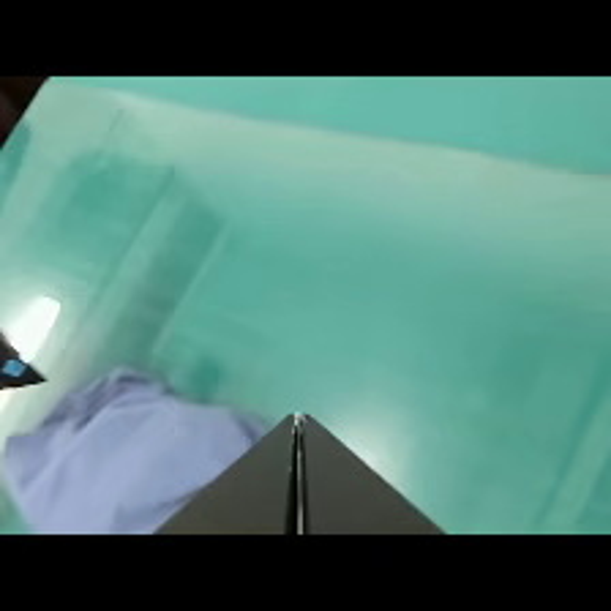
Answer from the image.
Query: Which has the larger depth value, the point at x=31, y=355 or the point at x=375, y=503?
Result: point at x=31, y=355
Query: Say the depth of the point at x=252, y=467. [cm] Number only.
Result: 13.2
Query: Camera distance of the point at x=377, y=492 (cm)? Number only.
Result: 12.2
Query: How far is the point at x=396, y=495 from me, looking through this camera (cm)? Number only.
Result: 12.2
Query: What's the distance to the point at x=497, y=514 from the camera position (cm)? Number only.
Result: 48.2
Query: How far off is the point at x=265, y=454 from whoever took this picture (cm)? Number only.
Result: 13.9
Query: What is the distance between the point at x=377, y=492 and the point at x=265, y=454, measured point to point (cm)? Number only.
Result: 2.8
